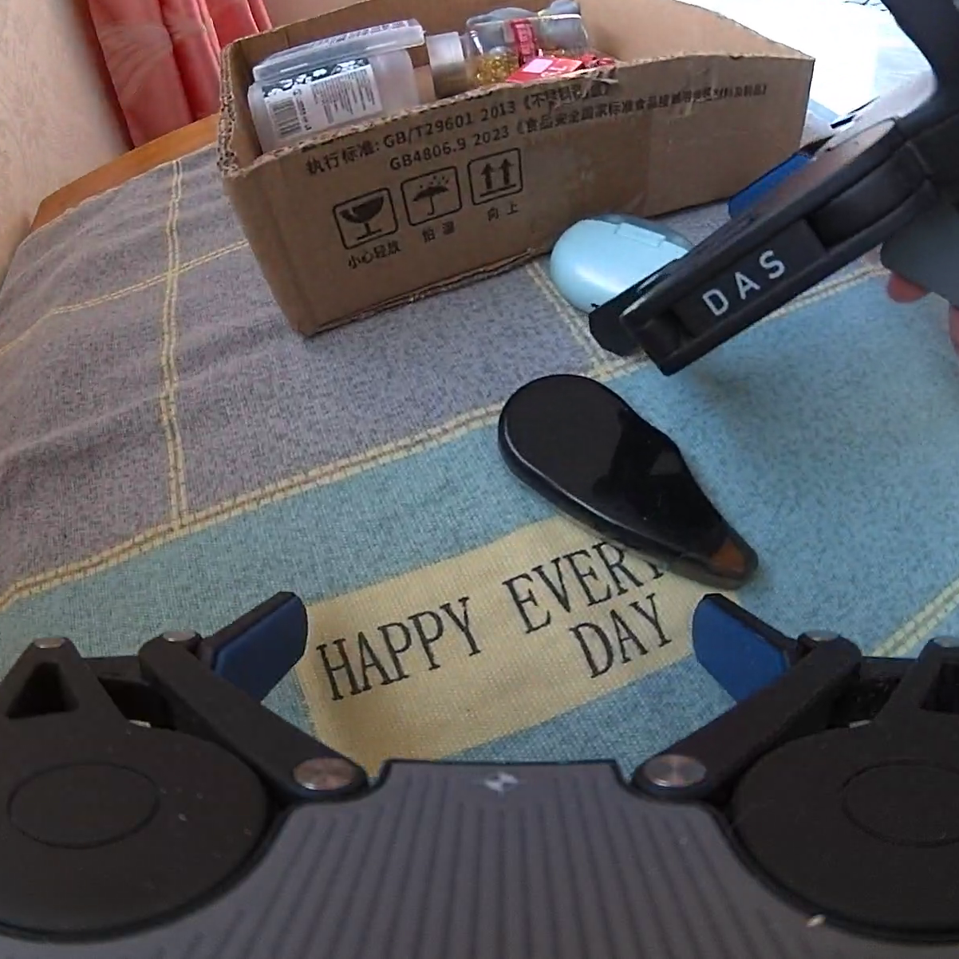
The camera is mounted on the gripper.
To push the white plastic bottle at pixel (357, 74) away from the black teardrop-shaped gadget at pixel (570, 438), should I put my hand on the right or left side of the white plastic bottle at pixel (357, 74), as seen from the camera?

Right

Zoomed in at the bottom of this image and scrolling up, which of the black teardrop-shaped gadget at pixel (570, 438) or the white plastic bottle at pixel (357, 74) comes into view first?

The black teardrop-shaped gadget

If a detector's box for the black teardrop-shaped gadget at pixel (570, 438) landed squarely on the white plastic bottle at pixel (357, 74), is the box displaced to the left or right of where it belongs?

Left

